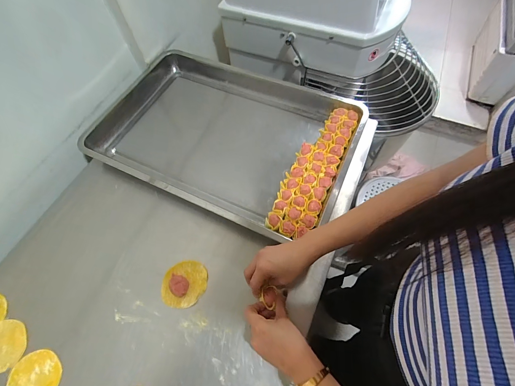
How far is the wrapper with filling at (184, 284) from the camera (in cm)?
46.8
